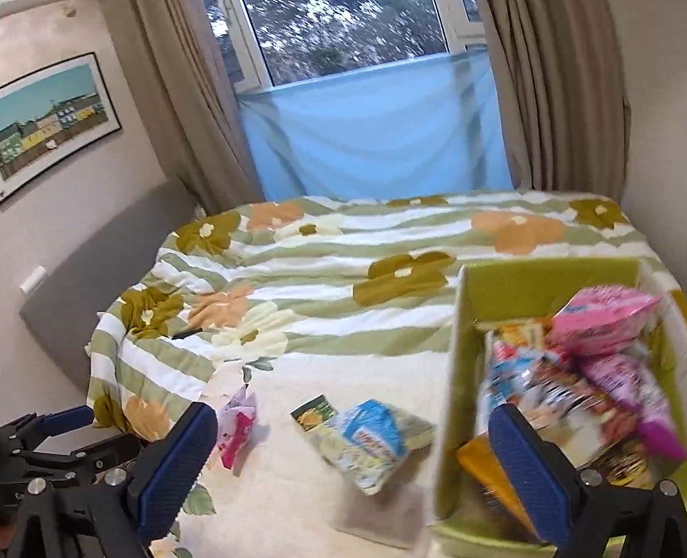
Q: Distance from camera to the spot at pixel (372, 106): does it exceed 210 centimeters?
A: no
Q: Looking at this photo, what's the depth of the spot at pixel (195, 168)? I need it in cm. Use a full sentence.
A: The depth of the spot at pixel (195, 168) is 152.3 centimeters.
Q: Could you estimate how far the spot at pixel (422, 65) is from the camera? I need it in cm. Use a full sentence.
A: From the lens, the spot at pixel (422, 65) is about 118.7 centimeters away.
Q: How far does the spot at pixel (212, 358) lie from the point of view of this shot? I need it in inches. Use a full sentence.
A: The spot at pixel (212, 358) has a depth from the camera of 34.3 inches.
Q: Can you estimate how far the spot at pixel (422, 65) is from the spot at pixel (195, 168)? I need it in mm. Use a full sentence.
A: Measured point to point, the spot at pixel (195, 168) and the spot at pixel (422, 65) are 1211 millimeters apart.
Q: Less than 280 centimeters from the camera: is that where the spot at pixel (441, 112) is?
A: yes
